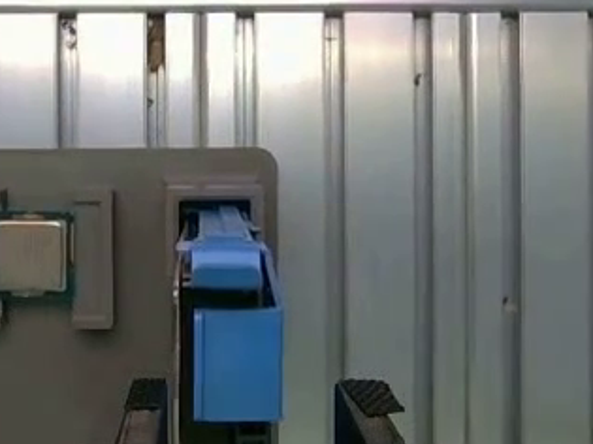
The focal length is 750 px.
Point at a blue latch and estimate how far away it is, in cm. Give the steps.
Position in the image: (232, 271)
Edges: (193, 318), (281, 311)
Size in pixels = sqrt((281 - 193)^2 + (318 - 311)^2) = 88 px
True size ≈ 2.1 cm
Distance = focal length * true size / size in pixels = 750 * 2.1 / 88 = 17.9 cm
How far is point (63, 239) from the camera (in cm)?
31.2
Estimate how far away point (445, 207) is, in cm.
33.5
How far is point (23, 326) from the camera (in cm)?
32.2
